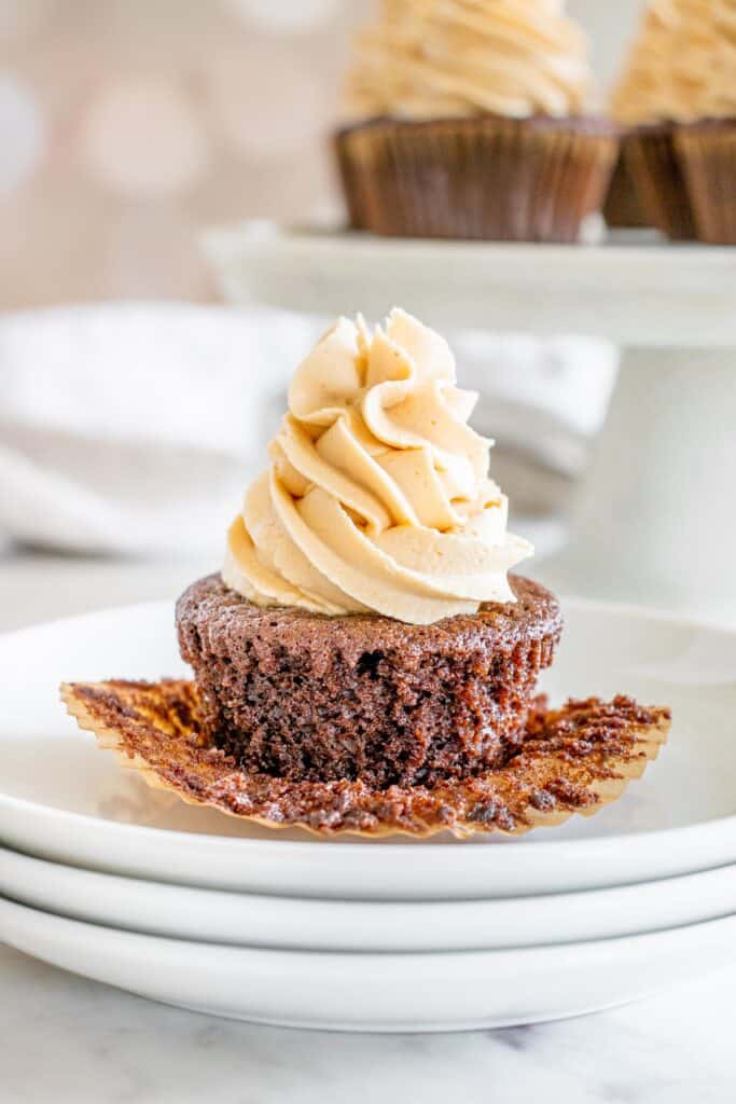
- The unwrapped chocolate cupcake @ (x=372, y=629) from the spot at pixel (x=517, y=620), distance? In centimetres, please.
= 2.8
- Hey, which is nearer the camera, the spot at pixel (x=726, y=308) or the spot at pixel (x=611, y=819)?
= spot at pixel (x=611, y=819)
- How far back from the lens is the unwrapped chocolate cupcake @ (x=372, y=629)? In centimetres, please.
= 40.8
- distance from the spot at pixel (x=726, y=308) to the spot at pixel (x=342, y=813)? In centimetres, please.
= 21.5
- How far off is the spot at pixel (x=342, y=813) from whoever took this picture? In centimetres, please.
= 37.0
